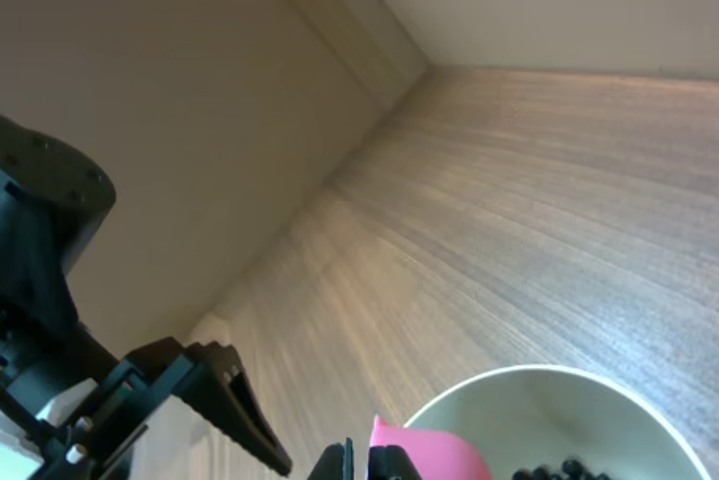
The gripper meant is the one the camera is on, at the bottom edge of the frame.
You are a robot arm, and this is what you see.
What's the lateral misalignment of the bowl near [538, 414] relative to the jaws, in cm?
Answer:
The sideways correction needed to align the end effector with the bowl near [538, 414] is 8.3 cm right.
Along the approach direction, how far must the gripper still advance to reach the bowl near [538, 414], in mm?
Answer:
The approach depth from the fingertips to the bowl near [538, 414] is about 128 mm.
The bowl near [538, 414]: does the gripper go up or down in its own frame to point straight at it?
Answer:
To aim directly at the bowl near [538, 414], the end effector must shift, in its own frame, down.
